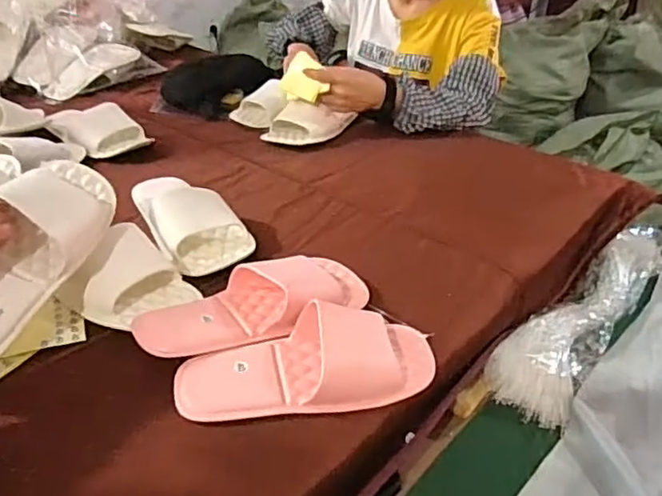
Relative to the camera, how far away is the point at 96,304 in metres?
0.594

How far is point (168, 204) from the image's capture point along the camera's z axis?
2.358 ft

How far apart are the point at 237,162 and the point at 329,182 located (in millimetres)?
170

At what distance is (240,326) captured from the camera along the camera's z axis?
586 mm

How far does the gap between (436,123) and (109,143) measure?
1.812ft

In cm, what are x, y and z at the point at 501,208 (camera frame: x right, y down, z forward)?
(24.0, -5.6, 84.3)

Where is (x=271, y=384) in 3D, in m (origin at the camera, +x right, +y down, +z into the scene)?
(-0.053, 0.120, 0.529)

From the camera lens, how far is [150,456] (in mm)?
469

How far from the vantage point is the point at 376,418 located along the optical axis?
1.691ft

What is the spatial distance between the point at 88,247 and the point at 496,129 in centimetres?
207.1

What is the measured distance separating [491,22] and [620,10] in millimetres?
1624

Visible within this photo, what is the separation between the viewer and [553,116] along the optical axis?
2496 millimetres

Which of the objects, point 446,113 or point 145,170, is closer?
point 145,170

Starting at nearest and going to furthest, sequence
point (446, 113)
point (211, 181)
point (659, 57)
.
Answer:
point (211, 181) < point (446, 113) < point (659, 57)

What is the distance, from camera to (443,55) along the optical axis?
125.1cm

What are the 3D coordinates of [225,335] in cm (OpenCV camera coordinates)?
(-10.1, 8.4, 57.3)

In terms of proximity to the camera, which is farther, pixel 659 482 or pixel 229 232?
pixel 229 232

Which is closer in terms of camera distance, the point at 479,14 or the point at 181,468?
the point at 181,468

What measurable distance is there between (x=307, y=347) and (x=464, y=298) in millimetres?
207

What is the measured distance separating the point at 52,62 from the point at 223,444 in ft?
2.985

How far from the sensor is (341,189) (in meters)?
0.872

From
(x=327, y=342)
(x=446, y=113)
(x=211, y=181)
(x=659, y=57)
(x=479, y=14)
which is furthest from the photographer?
(x=659, y=57)

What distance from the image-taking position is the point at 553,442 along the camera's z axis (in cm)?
63.7
